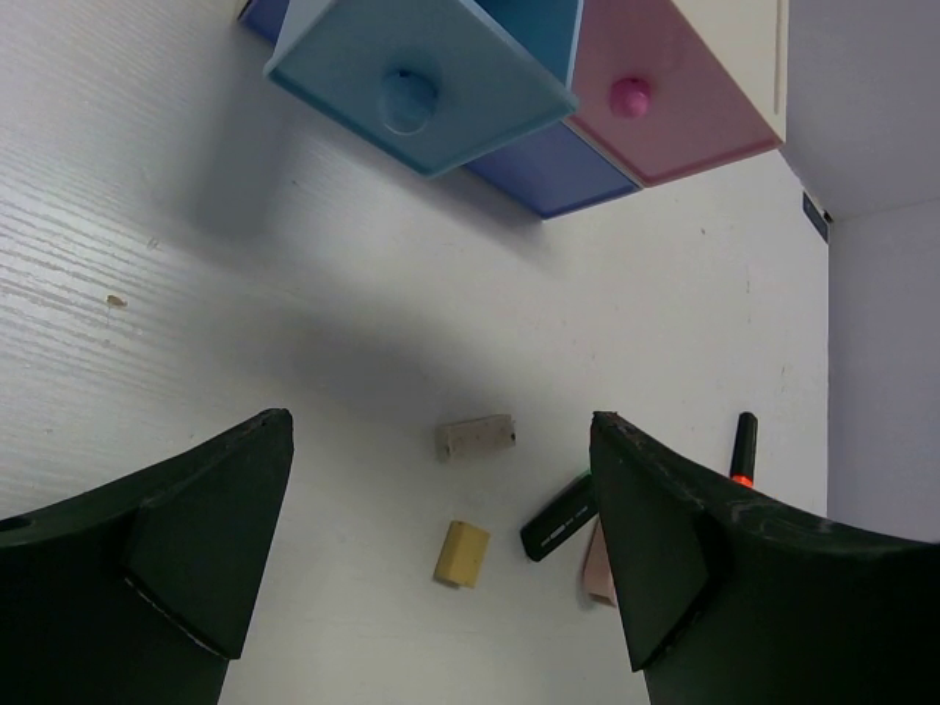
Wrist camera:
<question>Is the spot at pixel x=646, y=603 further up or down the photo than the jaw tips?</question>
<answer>down</answer>
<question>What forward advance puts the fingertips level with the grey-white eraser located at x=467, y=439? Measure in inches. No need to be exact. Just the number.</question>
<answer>4</answer>
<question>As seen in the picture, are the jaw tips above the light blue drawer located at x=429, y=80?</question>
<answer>no</answer>
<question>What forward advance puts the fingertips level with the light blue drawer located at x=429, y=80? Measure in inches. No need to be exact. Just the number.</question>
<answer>4</answer>
